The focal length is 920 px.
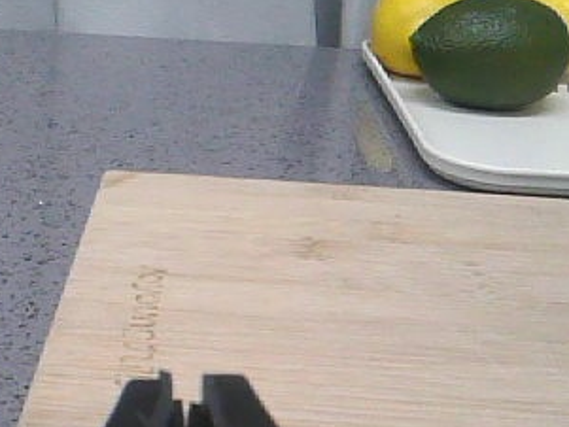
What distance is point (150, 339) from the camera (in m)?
0.26

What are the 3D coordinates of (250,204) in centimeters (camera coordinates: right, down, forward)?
(-1.3, -0.3, 35.4)

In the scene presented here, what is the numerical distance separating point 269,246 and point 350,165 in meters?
0.14

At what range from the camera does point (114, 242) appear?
311 millimetres

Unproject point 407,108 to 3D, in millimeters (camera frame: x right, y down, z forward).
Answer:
(69, -60, 541)

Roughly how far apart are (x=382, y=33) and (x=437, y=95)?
0.178 ft

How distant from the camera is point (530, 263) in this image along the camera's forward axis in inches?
12.96

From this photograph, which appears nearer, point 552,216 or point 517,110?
point 552,216

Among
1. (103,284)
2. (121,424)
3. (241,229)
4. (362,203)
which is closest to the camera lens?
(121,424)

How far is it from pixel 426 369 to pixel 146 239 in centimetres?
10.9

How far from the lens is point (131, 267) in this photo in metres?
0.30

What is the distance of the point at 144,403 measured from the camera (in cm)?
11.2

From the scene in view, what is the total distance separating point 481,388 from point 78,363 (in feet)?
0.35

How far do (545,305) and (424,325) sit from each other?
4.6 cm

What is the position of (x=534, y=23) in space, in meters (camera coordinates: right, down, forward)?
(0.132, -0.101, 0.515)

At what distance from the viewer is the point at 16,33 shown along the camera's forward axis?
0.65 metres

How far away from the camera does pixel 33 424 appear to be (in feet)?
0.71

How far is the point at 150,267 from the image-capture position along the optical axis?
11.71 inches

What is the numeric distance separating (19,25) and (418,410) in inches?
19.67

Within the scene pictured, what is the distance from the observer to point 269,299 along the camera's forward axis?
11.26 inches

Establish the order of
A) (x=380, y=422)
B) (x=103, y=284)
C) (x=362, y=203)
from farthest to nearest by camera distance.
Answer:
(x=362, y=203) → (x=103, y=284) → (x=380, y=422)

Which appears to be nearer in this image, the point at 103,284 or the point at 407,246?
the point at 103,284
